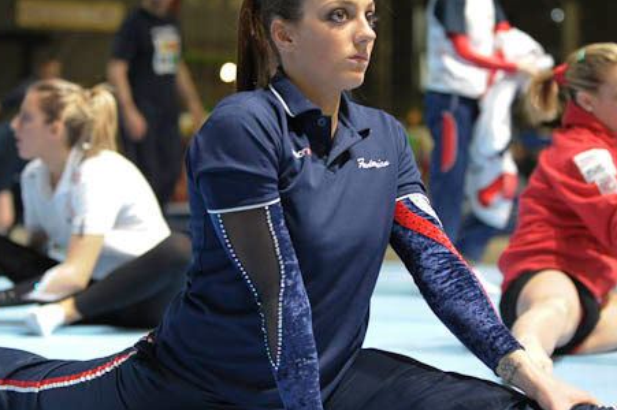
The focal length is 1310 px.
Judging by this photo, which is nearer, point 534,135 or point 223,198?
point 223,198

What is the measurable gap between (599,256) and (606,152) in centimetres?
27

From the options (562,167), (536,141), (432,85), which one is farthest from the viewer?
(536,141)

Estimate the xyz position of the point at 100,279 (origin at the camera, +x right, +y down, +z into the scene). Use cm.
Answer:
(-60, 22, 380)

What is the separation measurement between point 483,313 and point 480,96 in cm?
341

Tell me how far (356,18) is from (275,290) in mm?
455

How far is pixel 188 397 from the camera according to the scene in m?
2.09

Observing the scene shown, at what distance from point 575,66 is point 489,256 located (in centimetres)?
366

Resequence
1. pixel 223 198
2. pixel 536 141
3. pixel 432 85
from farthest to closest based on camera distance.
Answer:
pixel 536 141, pixel 432 85, pixel 223 198

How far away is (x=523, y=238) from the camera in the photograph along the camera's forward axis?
3354 mm

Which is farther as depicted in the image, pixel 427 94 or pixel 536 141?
pixel 536 141

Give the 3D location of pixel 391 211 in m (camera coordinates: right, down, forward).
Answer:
(0.13, 0.01, 2.10)

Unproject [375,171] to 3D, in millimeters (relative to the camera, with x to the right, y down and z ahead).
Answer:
(107, -53, 2082)

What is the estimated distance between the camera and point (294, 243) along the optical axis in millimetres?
2002

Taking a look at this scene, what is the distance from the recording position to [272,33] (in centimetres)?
209

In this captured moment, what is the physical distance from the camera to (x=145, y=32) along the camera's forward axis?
6.26 metres

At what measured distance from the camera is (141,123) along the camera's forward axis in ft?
20.3

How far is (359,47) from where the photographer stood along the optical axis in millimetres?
2032

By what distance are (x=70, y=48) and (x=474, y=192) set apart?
11.6m

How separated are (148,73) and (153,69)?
3 cm

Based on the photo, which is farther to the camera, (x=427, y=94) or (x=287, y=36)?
(x=427, y=94)

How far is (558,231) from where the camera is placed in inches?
130

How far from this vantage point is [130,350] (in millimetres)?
2179
